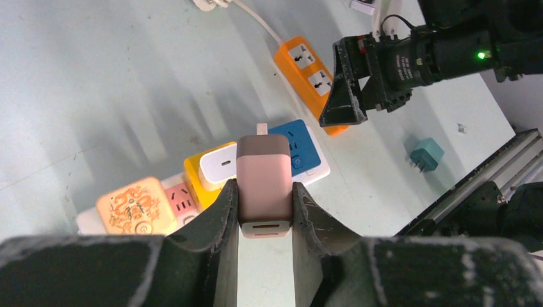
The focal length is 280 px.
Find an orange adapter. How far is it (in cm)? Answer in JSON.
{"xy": [134, 204], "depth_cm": 24.7}
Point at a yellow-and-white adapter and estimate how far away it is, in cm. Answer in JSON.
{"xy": [214, 167], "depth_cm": 23.5}
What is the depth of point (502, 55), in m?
0.239
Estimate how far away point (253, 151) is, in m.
0.135
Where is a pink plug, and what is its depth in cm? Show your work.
Pixel: (264, 173)
Opposite edges: (237, 182), (292, 179)
Apparent span = √((292 - 237)² + (182 - 179)²) = 55 px
Real span ≈ 2.6 cm
Depth = focal length · real span / apparent span = 280 · 2.6 / 55 = 13.2 cm
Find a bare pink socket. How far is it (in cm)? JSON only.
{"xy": [181, 199], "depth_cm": 31.6}
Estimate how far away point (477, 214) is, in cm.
44.5
